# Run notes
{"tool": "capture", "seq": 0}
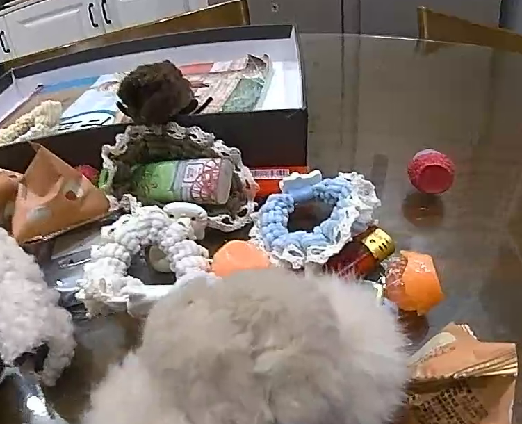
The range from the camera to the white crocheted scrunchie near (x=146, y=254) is 18.6 centimeters.
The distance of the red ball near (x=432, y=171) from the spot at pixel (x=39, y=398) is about 21.6 centimeters.
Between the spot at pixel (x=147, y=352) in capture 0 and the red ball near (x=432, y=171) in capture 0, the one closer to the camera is the spot at pixel (x=147, y=352) in capture 0.
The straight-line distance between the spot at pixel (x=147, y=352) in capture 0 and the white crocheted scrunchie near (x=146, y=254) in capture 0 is 10.1 centimeters.
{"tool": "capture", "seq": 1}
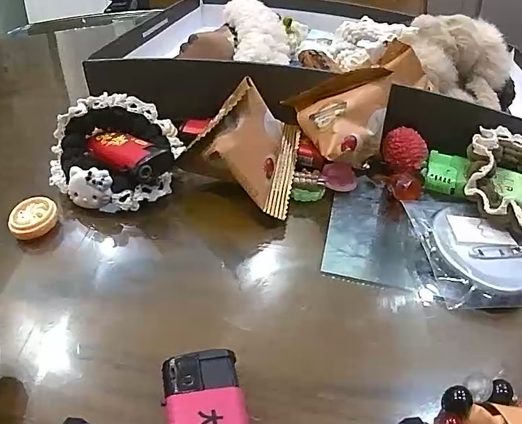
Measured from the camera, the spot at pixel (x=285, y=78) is 21.5 centimeters away.
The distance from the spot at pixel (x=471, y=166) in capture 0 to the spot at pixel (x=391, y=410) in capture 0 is 20.6 centimeters.
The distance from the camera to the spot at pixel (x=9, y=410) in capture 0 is 14.0 centimeters.
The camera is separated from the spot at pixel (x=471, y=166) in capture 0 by 25.2 centimeters.
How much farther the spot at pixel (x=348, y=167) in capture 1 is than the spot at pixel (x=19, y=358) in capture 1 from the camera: 7.1 centimeters.
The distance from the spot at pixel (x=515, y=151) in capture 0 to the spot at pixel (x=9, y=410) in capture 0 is 34.0 centimeters.
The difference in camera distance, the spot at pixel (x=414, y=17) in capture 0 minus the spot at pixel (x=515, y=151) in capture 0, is 87.9 centimeters.
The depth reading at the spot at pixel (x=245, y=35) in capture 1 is 25.6 centimeters.
